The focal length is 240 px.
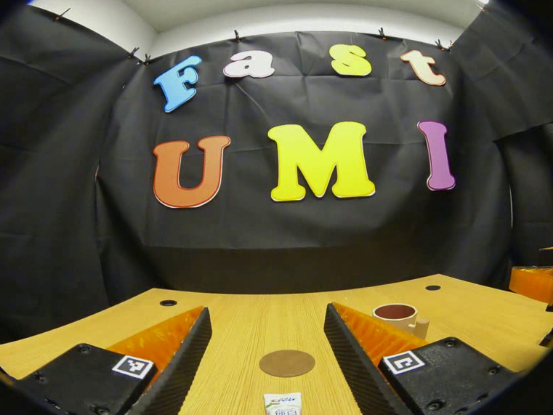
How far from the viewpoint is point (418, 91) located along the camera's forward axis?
2.419ft

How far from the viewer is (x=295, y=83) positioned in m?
0.79

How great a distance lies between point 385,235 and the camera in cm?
68.4

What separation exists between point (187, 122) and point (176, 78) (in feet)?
1.03

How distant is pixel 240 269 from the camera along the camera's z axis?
0.68 metres

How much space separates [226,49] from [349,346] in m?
1.22

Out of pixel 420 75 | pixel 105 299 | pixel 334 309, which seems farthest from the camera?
pixel 420 75

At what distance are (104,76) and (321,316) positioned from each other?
1.36 meters

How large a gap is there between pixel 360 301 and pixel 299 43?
3.854 ft

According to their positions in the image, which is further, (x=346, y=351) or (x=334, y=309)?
(x=334, y=309)

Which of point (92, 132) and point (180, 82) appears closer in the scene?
point (92, 132)

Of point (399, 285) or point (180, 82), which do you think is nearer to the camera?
point (399, 285)

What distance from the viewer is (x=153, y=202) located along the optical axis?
2.342ft

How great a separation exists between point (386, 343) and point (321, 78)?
97.0 cm

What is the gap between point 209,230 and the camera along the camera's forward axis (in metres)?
0.69

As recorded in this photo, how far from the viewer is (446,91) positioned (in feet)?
2.30

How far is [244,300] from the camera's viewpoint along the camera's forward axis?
0.59 m

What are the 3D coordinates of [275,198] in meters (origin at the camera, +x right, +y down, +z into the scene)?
(-0.002, -0.033, 0.714)

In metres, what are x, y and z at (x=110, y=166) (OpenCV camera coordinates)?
(-0.634, -0.182, 0.712)

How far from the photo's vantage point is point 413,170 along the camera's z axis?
2.269 feet

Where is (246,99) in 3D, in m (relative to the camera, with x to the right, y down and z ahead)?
(-0.109, -0.461, 0.786)

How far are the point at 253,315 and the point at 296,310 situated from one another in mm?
107

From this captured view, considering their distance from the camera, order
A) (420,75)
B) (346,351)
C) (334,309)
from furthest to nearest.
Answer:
(420,75) > (334,309) > (346,351)
